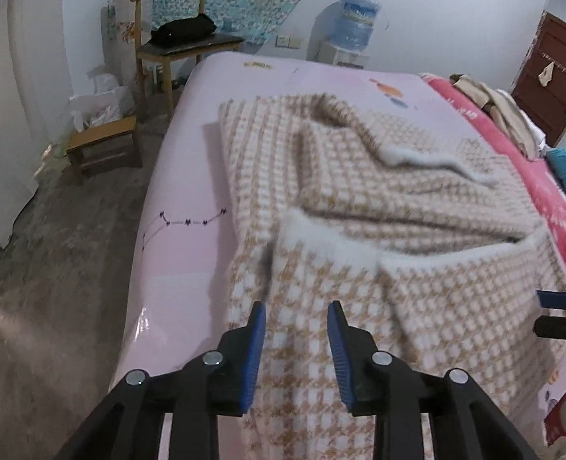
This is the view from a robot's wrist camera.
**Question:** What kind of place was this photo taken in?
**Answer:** Indoors, in a room with a grey floor

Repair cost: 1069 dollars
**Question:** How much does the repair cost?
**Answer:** The repair costs 1069 dollars.

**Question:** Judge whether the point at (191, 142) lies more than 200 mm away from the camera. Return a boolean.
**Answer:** True

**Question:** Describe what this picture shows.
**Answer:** Black gripper fingers reach toward a rumpled, patterned piece of fabric with white edging, spread on a pale pinkish surface in a room with a chair and a small stool.

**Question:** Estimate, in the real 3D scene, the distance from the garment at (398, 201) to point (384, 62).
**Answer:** 1847 mm.

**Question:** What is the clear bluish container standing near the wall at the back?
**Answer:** A large water bottle

